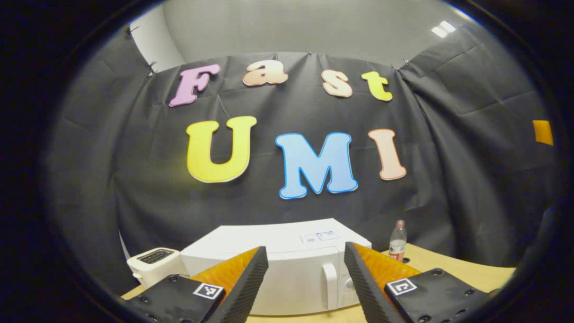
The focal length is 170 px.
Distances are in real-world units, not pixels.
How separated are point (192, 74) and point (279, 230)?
45.36 inches

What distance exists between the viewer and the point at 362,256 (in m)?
0.105

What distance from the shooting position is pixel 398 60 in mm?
1040

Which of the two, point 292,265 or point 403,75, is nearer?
point 292,265

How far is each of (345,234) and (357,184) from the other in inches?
15.69

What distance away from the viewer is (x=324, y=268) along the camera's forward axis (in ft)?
0.883

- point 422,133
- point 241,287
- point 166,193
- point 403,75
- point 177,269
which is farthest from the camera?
point 403,75

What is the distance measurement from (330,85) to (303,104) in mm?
247

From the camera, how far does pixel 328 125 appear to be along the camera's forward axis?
79.7 centimetres

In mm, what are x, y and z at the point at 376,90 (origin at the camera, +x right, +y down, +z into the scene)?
(573, -542, 912)

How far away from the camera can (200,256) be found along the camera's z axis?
0.268m

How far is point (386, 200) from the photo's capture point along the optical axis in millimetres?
693

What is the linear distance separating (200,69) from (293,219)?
46.44 inches

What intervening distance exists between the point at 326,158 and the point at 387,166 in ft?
1.090

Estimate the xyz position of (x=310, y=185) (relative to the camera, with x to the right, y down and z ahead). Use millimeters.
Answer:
(98, 117, 705)

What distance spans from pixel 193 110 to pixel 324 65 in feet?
2.821

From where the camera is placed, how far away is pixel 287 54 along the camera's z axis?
0.957m

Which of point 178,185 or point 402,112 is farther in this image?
point 402,112

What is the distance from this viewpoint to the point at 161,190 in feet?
2.047

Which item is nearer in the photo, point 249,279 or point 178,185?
point 249,279

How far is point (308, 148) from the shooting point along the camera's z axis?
0.752 metres

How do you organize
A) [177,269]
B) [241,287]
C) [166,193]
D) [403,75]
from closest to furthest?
1. [241,287]
2. [177,269]
3. [166,193]
4. [403,75]

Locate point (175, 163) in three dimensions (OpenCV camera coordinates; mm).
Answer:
(-519, 4, 667)
